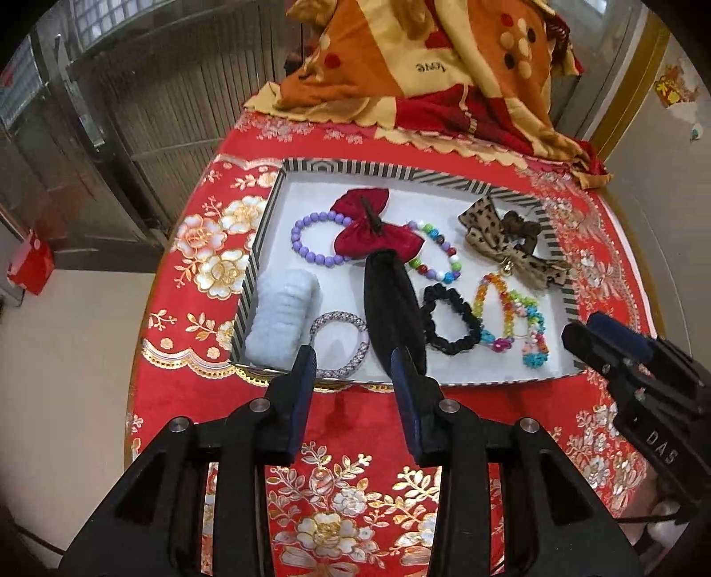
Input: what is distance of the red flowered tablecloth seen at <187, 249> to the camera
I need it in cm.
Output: 25.0 cm
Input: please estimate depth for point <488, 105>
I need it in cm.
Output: 38.3 cm
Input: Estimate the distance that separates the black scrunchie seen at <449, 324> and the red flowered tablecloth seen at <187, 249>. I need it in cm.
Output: 27.5 cm
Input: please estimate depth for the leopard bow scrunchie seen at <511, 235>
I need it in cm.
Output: 27.7 cm
